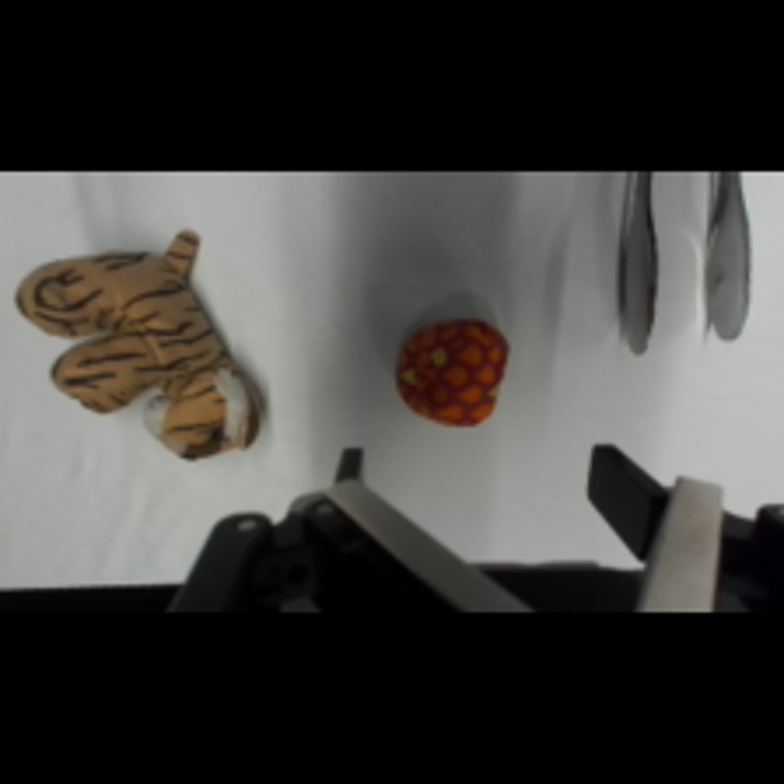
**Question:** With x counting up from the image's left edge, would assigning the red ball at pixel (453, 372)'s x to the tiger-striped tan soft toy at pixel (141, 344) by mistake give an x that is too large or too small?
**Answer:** too large

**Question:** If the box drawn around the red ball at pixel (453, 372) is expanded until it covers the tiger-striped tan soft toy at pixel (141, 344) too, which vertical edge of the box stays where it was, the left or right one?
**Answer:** right

